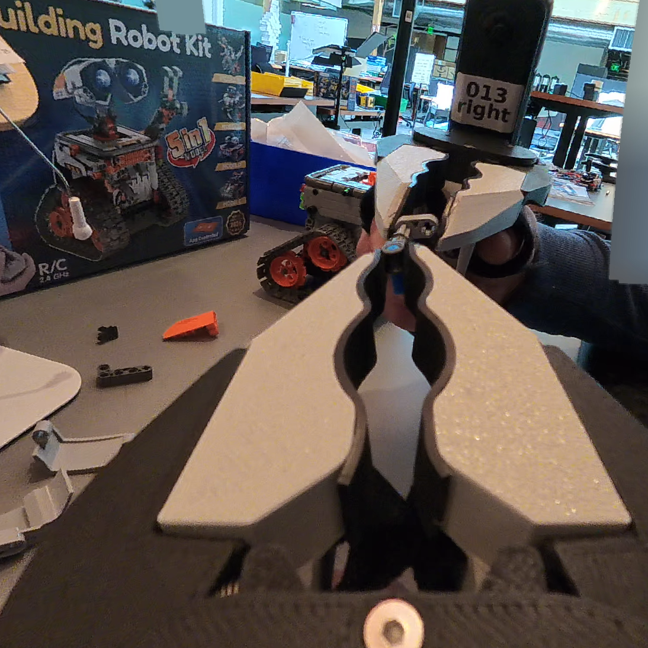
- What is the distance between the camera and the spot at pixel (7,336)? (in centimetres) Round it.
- 38 cm
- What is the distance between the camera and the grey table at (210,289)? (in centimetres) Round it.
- 48 cm
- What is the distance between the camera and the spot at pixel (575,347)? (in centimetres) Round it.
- 44 cm
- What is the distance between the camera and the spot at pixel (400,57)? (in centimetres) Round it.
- 153 cm
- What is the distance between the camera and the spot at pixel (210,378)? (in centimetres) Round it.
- 9 cm
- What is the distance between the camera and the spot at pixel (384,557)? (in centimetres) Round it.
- 22 cm
